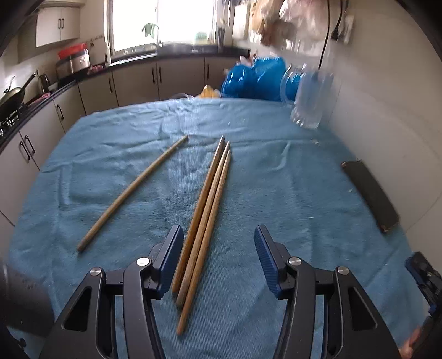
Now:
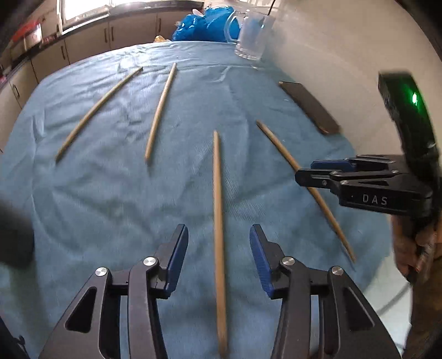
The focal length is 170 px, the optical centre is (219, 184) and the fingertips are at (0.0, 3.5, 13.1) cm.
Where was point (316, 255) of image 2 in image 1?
out of view
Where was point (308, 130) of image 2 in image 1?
[370, 232]
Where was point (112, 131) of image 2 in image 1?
[145, 240]
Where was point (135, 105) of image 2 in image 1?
[176, 203]
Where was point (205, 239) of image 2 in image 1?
out of view
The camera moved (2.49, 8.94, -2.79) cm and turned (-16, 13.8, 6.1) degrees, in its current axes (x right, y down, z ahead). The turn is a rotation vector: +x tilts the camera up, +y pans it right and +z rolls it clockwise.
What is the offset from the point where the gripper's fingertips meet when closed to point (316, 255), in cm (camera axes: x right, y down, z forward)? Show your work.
In image 1: out of view, so can't triangulate
Depth ≈ 15.5 cm
Right of the camera ≈ 10.7 cm
Down from the camera ≈ 7.8 cm
Offset = (right, down, depth) - fingertips = (10.7, 7.8, 15.5) - (0.0, 3.5, 13.1) = (10.7, 4.3, 2.4) cm
Between the fingers? no
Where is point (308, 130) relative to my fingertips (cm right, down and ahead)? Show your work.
In image 1: (370, 232)
Lens distortion: too large to triangulate
Depth ≈ 25.8 cm
Right of the camera ≈ 15.7 cm
Down from the camera ≈ -9.5 cm
Offset = (right, down, depth) - fingertips = (15.7, -9.5, 25.8) - (0.0, 3.5, 13.1) = (15.7, -13.0, 12.7) cm
Between the fingers? no
